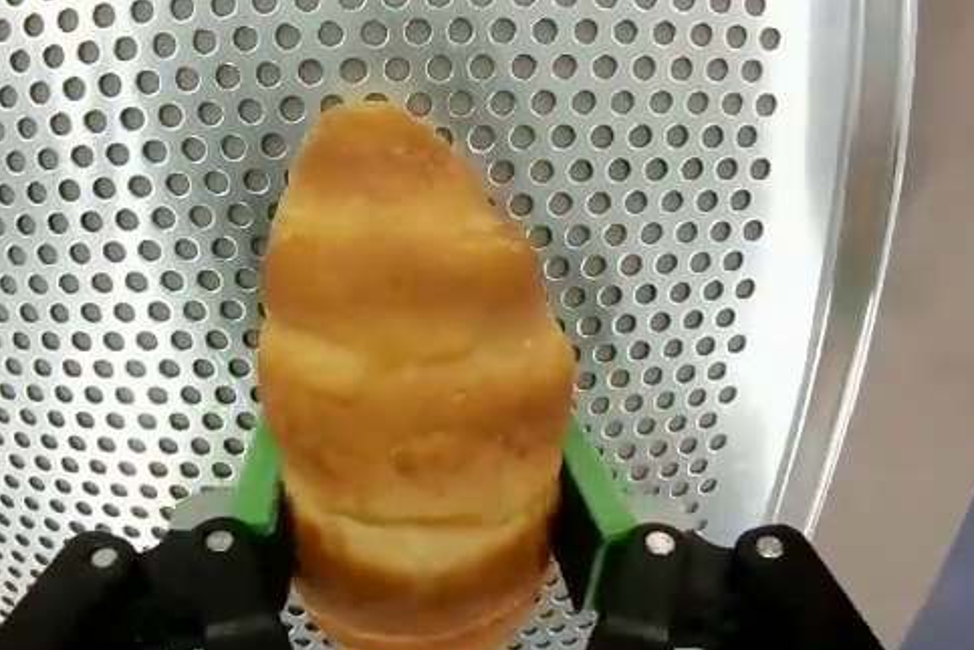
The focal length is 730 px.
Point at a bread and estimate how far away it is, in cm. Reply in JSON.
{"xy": [414, 358], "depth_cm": 10.4}
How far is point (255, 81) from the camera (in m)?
0.136
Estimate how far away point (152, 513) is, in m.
0.168
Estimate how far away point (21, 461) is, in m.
0.164
